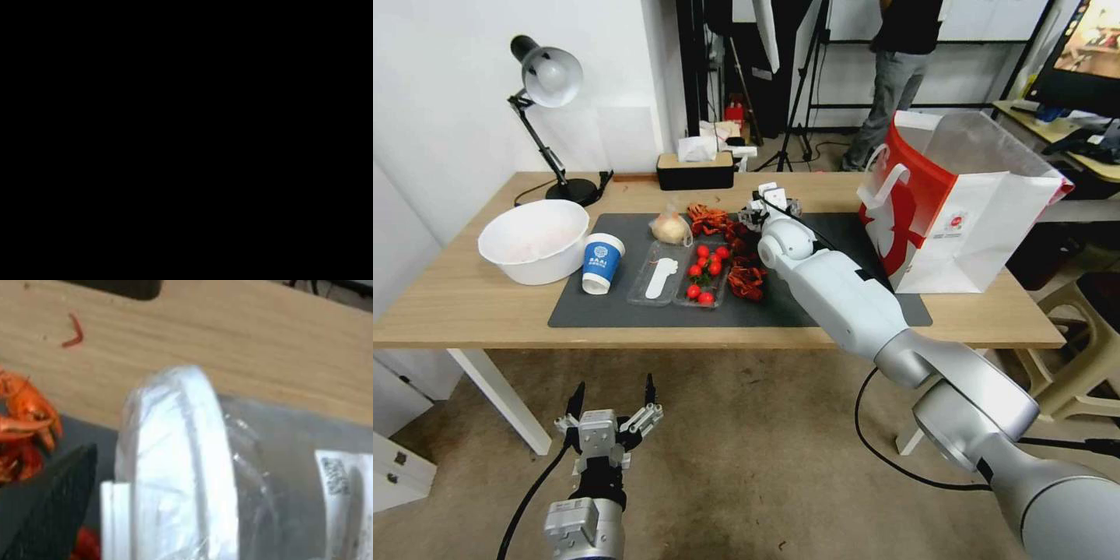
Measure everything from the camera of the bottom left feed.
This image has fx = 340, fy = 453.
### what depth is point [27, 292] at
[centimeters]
30.7 cm

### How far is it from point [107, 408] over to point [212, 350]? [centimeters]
10.3 cm

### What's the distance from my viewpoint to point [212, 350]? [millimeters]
296 mm

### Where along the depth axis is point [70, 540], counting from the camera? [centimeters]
10.3 cm

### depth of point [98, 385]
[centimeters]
25.2 cm

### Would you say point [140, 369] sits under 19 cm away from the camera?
no

